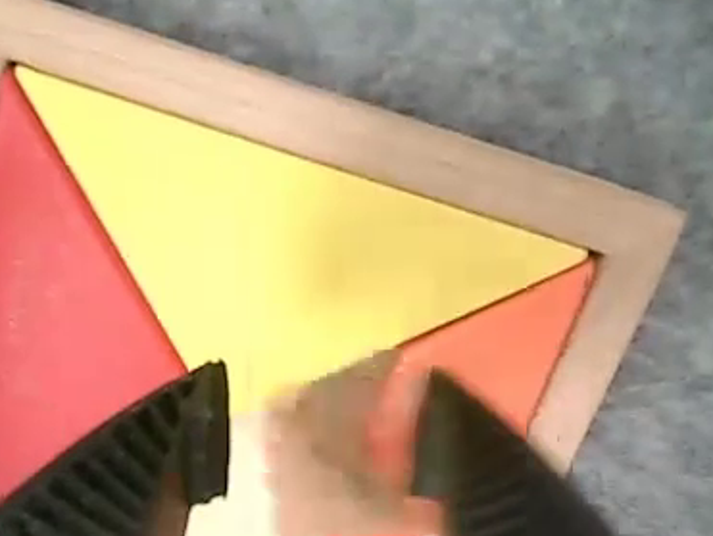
Prompt: I want to know how far the red triangle at (14, 325) is from the camera.
Response: 5.7 inches

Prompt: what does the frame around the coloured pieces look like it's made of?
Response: it looks like it's made of light wood.

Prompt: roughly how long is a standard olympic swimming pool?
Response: an olympic pool is 50 metres long.

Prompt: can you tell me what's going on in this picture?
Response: a black gripper is over a wooden tray holding flat yellow, red and orange pieces, on a mottled grey surface.

Prompt: distance camera the yellow triangle at (264, 248)
Response: 5.6 inches

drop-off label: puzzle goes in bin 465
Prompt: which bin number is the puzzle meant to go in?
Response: bin 465

Prompt: What's the depth to the square wooden tray at (637, 244)?
Response: 5.6 inches

Prompt: Is distance camera to the point at (564, 398) smaller than 10 inches?
Response: Yep

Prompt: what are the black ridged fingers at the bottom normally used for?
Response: gripping and picking things up

